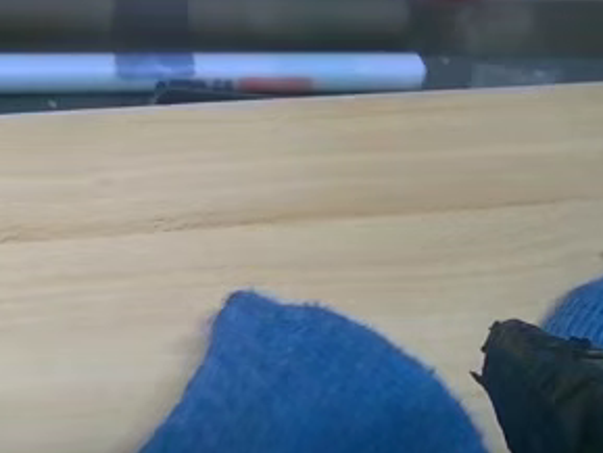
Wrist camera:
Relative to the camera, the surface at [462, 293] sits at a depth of 164 millimeters.
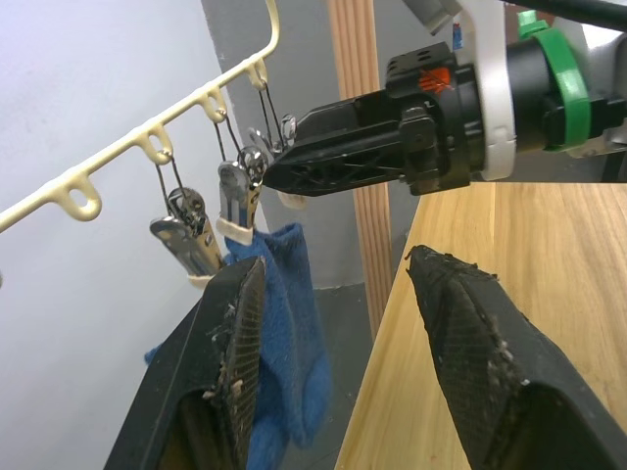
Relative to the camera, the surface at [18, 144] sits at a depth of 577 millimeters.
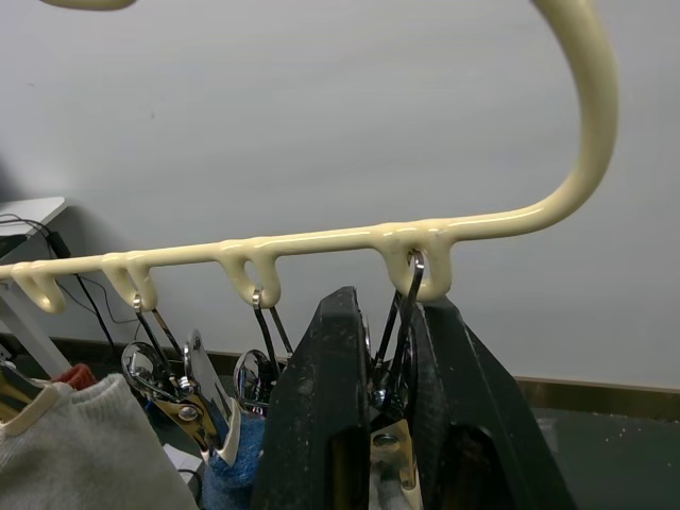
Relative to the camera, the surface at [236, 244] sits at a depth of 115 millimeters.
